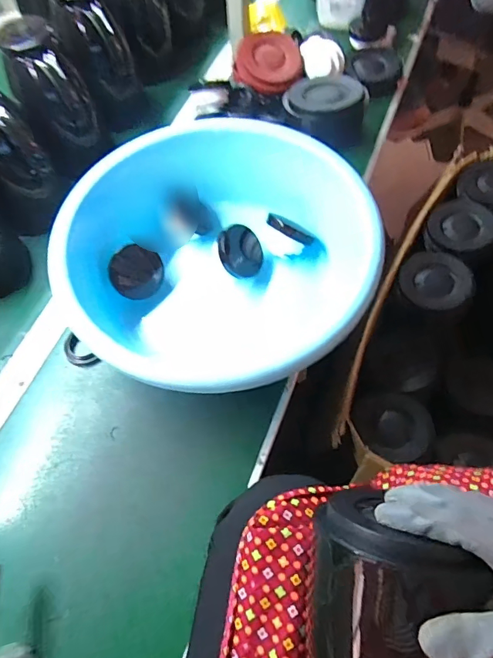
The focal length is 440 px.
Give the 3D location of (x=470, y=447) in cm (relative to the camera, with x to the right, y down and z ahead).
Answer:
(33.0, 17.4, 64.8)

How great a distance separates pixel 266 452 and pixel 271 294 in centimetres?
22.5

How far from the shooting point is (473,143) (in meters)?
1.766

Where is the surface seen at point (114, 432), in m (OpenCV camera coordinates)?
(-0.166, 0.131, 0.555)

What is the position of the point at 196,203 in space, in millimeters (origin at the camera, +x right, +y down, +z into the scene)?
(-74, -186, 652)

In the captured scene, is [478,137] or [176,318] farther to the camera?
[478,137]

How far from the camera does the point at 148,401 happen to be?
1.851 ft

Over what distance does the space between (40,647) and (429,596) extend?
405 mm

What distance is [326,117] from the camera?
0.773 meters

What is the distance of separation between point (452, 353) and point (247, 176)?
1.370ft

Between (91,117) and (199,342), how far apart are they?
409mm

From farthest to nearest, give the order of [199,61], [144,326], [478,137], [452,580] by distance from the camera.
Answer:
[478,137] > [199,61] > [144,326] > [452,580]

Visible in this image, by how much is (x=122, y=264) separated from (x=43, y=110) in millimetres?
264

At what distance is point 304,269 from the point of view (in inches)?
25.29

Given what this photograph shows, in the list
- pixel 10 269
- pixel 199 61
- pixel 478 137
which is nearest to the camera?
pixel 10 269

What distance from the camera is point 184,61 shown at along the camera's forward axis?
85.5 cm

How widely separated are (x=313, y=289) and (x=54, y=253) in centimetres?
34.0

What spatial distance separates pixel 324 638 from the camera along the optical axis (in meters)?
0.311

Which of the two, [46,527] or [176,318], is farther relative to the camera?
[176,318]

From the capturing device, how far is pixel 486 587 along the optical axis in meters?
0.274

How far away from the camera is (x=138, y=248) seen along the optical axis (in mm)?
640

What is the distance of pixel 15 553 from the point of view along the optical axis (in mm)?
496
